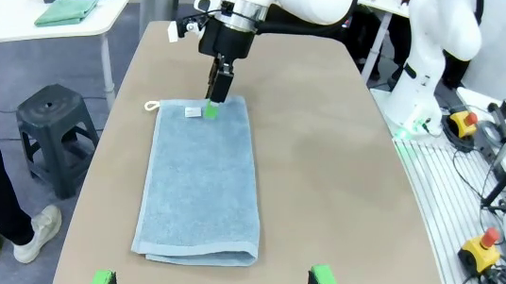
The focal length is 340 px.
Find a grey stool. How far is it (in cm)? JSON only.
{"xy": [48, 117], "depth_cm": 129.6}
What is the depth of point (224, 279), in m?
0.45
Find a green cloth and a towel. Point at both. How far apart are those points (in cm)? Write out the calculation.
Green cloth: pixel (67, 10), depth: about 94.1 cm
Towel: pixel (199, 219), depth: about 50.7 cm
Difference across the image: about 75.9 cm
Depth difference = 94.1 - 50.7 = 43.4 cm
Straight-line distance = sqrt(difference across the image^2 + depth difference^2) = sqrt(75.9^2 + 43.4^2) = 87.4 cm
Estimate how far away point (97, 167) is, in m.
0.56
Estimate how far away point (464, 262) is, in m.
0.62
